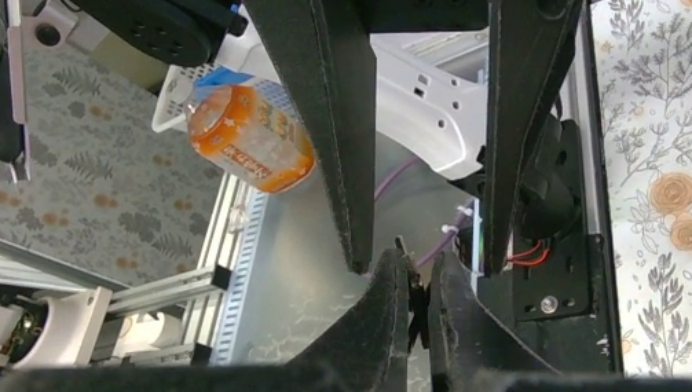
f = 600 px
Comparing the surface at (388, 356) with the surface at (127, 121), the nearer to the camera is the surface at (388, 356).
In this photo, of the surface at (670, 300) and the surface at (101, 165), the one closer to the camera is the surface at (670, 300).
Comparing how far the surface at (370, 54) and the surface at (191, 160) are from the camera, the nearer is the surface at (370, 54).
